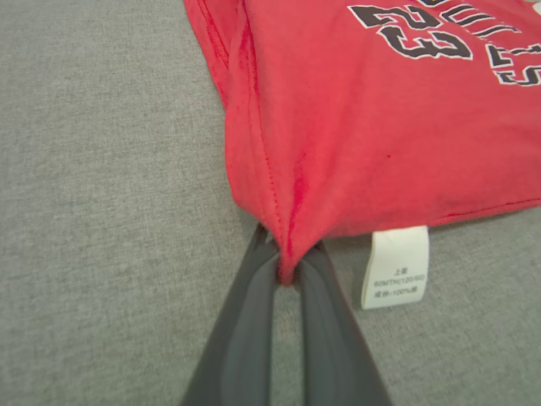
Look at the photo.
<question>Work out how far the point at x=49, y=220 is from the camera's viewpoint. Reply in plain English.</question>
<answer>The point at x=49, y=220 sits 12.0 cm from the camera.</answer>
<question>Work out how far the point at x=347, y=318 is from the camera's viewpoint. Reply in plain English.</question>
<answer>The point at x=347, y=318 sits 6.4 cm from the camera.</answer>
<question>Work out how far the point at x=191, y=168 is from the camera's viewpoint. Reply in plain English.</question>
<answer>The point at x=191, y=168 sits 13.8 cm from the camera.</answer>
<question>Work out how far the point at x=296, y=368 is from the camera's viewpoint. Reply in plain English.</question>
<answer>The point at x=296, y=368 sits 10.6 cm from the camera.</answer>
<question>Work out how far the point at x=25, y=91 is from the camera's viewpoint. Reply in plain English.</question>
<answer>The point at x=25, y=91 sits 15.4 cm from the camera.</answer>
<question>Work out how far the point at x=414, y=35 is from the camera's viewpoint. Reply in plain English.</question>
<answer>The point at x=414, y=35 sits 20.6 cm from the camera.</answer>
